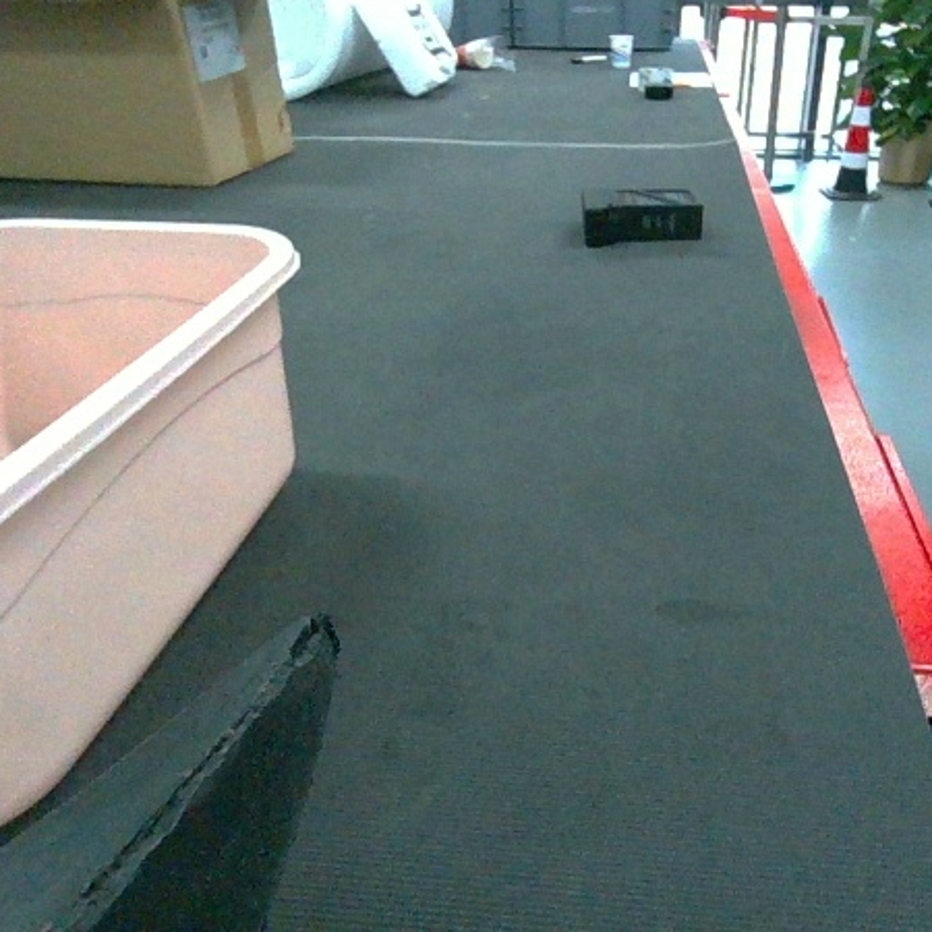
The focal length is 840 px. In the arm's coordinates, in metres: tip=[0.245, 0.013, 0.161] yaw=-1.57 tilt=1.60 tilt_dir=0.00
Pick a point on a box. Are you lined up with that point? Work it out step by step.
Box: pixel (108, 406)
Going straight down, the gripper lands: below the image
Gap right in the image ≈ -0.181 m
Gap up in the image ≈ 0.187 m
Image right, in the arm's axes = (cos(yaw), sin(yaw)) = (cos(-1.57), sin(-1.57)) = (0.001, -1.000)
Image up, in the arm's axes = (-sin(yaw), cos(yaw)) = (1.000, 0.001)
Move = gap right × image right + gap up × image up = -0.181 × (0.001, -1.000) + 0.187 × (1.000, 0.001) = (0.187, 0.181) m
New position = tip + move = (0.245, 0.013) + (0.187, 0.181) = (0.432, 0.194) m
Distance to move = √(0.187² + 0.181²) = 0.260 m
Lined up (within 0.02 m)? 0.260 ≥ 0.02, so no
